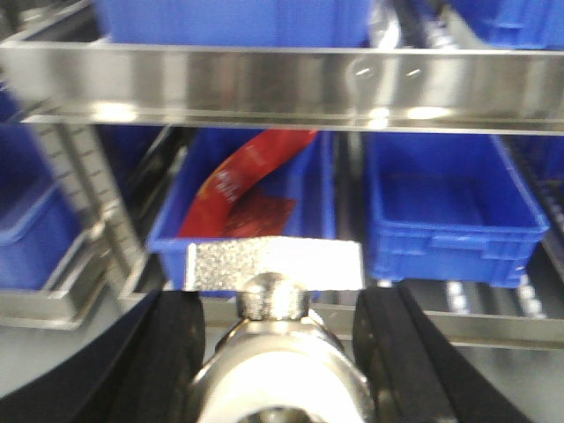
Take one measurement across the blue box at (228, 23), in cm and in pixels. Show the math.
Physical size ≈ 32.4 cm
Edges: (100, 23), (367, 23)
Size in pixels = 367 - 100 = 267 px
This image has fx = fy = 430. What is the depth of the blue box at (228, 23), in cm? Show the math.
Depth = focal length · physical size / size in pixels = 430 · 32.4 / 267 = 52.2 cm
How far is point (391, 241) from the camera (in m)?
0.863
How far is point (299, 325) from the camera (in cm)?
10.3
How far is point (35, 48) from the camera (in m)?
0.533
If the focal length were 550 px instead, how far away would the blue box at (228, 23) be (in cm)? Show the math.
Depth = focal length · physical size / size in pixels = 550 · 32.4 / 267 = 66.7 cm
